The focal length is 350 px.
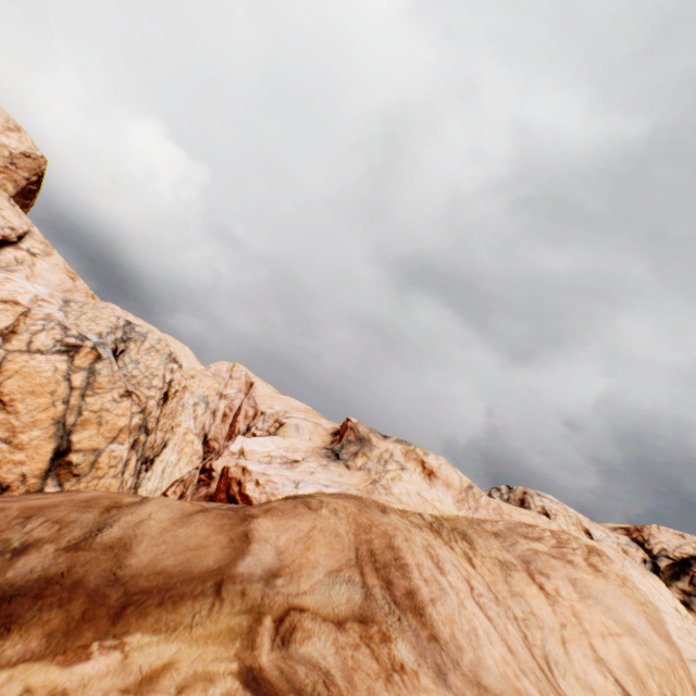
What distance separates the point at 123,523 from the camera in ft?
15.5

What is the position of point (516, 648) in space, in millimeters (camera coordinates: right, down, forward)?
(2603, 4658, 5391)

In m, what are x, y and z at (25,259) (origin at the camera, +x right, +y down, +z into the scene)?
(-26.02, -7.15, 28.08)

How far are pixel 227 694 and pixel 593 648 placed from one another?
646 centimetres

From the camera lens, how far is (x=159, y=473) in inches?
1431

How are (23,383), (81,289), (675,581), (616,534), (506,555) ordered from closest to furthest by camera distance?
(506,555) → (23,383) → (81,289) → (675,581) → (616,534)

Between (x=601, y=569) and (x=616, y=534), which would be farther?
(x=616, y=534)

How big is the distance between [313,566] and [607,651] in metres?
5.62

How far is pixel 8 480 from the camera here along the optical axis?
77.4ft

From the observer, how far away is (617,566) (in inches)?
370

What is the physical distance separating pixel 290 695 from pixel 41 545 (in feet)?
10.7

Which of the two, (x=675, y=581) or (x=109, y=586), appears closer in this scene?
(x=109, y=586)

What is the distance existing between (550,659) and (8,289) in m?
34.4

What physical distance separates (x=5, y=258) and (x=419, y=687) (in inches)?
1469

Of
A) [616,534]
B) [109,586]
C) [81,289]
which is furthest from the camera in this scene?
[616,534]

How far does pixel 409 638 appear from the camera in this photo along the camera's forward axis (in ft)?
15.3

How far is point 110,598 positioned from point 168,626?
692mm

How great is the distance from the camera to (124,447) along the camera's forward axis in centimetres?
2930

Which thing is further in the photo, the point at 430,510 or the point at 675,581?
the point at 675,581

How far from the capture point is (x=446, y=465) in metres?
37.2

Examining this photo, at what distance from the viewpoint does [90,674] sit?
3207mm

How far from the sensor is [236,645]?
3.97m

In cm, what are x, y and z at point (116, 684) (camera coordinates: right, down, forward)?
(-214, 312, 322)
